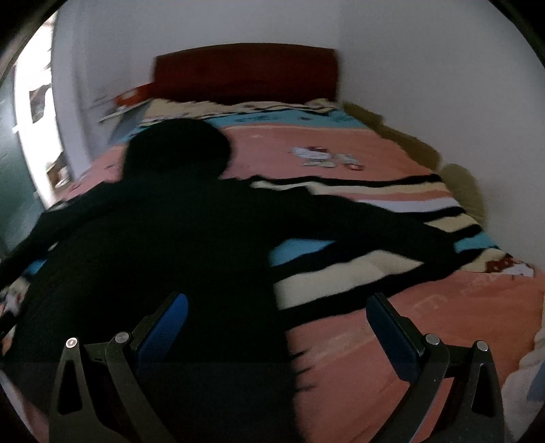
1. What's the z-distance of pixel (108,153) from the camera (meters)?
0.769 m.
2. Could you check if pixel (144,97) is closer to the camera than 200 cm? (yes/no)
Yes.
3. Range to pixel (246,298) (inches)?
That's 9.3 in.
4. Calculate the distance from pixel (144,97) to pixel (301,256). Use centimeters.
Looks like 171.8 cm.
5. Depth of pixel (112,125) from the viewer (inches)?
Around 39.1 in.
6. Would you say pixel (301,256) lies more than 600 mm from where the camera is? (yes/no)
No.
